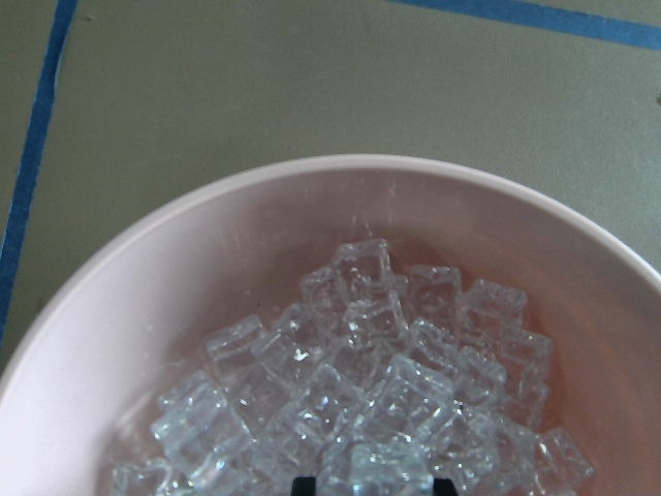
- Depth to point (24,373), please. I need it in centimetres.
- 12.3 centimetres
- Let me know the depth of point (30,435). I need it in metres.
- 0.133 metres
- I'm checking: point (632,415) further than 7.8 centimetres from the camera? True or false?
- true
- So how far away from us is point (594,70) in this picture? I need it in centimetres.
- 21.1 centimetres
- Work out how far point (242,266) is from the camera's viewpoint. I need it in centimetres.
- 16.5 centimetres
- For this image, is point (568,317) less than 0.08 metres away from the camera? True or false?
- false
